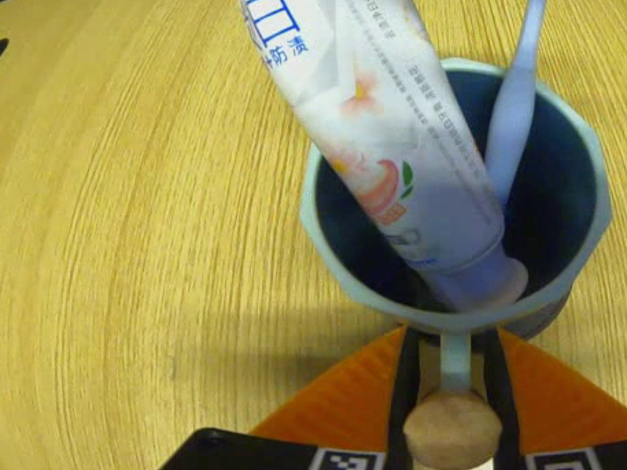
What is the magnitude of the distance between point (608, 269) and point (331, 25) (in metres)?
0.191

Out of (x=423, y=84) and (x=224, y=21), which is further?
(x=224, y=21)

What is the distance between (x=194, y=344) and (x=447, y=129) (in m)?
0.191

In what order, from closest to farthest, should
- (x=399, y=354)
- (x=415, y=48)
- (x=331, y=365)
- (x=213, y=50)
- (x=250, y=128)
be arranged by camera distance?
1. (x=415, y=48)
2. (x=399, y=354)
3. (x=331, y=365)
4. (x=250, y=128)
5. (x=213, y=50)

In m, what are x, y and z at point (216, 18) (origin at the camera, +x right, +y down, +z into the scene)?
(-0.102, -0.212, 0.351)

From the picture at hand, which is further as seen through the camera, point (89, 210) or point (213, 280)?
point (89, 210)

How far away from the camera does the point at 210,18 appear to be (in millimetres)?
353

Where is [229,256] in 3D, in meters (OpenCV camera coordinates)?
(-0.047, 0.015, 0.242)

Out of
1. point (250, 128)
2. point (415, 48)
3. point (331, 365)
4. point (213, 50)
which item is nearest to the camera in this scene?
point (415, 48)

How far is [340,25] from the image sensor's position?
84 millimetres

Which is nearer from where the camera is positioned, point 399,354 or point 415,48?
point 415,48

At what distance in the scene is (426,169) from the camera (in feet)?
0.329

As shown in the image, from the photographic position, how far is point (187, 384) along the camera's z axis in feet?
0.728

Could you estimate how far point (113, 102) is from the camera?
33.2 cm

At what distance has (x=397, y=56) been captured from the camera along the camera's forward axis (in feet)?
0.292

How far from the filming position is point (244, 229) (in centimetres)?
24.6

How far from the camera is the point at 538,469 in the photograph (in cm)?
6.8

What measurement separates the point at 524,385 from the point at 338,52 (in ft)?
0.359

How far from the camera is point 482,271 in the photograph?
121 mm

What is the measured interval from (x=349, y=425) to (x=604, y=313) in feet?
0.499

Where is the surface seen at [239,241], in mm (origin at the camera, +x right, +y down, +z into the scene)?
(-42, 5, 244)

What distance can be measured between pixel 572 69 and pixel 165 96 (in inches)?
12.01

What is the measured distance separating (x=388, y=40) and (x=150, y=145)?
0.812ft
